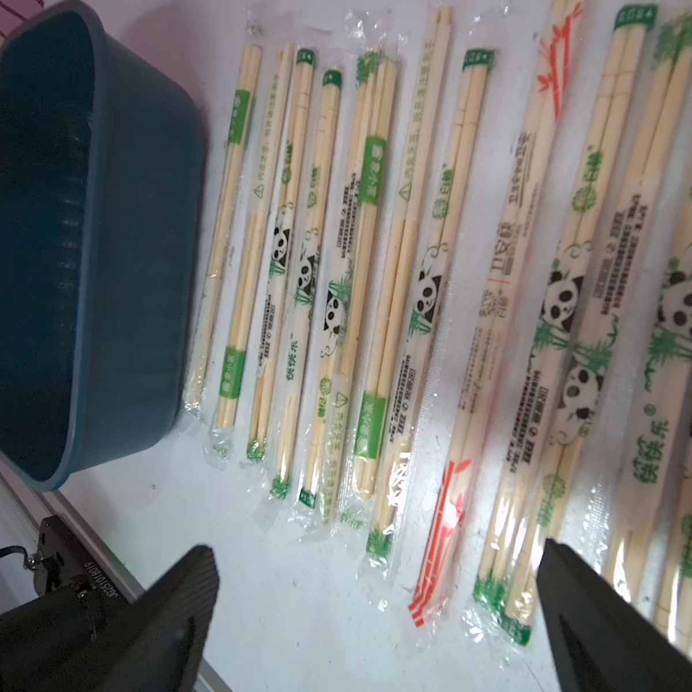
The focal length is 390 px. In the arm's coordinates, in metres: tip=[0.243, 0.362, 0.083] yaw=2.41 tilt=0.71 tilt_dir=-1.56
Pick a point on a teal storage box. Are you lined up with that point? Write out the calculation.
Teal storage box: pixel (91, 198)
Going straight down, the gripper lands at: (473, 492)
Offset right in the image ≈ -0.171 m
Offset up in the image ≈ 0.122 m
Image right, in the arm's axes = (cos(yaw), sin(yaw)) = (cos(2.41), sin(2.41)) = (-0.744, 0.668)
Image up, in the arm's axes = (-sin(yaw), cos(yaw)) = (-0.668, -0.744)
Move = offset right × image right + offset up × image up = -0.171 × (-0.744, 0.668) + 0.122 × (-0.668, -0.744) = (0.046, -0.205) m
New position = tip + move = (0.243, 0.362) + (0.046, -0.205) = (0.289, 0.157) m
Distance to move = √(0.046² + (-0.205)²) = 0.210 m
Lined up (within 0.02 m)? 0.210 ≥ 0.02, so no
